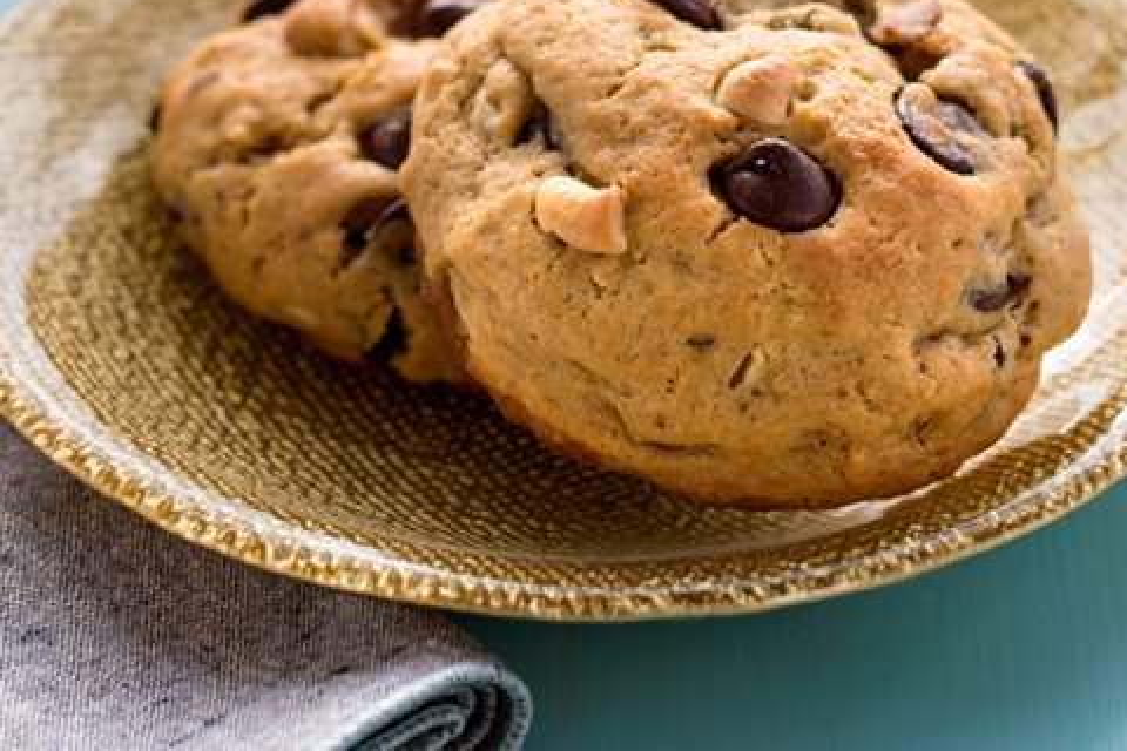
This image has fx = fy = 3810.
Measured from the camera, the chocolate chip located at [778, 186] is 36.4 cm away.
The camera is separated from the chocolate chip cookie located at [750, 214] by 36.4 cm.
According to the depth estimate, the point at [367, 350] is 39.3 cm from the camera.
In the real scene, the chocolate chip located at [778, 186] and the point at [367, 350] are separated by 5.4 cm, point to point.
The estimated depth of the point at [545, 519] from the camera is 37.7 cm.
